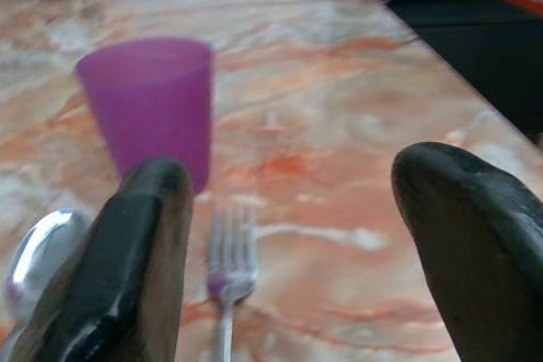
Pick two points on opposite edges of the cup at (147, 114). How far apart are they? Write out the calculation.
Physical size: about 6.1 cm
Edge pixels: (93, 113), (210, 116)
Apparent size = sqrt((210 - 93)^2 + (116 - 113)^2) = 117 px
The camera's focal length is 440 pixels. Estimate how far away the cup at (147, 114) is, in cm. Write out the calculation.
Depth = focal length * physical size / apparent size = 440 * 6.1 / 117 = 22.9 cm
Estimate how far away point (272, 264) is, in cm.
21.7
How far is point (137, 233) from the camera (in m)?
0.064
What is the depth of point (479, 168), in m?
0.076
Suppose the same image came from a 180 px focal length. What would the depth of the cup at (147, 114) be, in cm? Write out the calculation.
Depth = focal length * physical size / apparent size = 180 * 6.1 / 117 = 9.4 cm
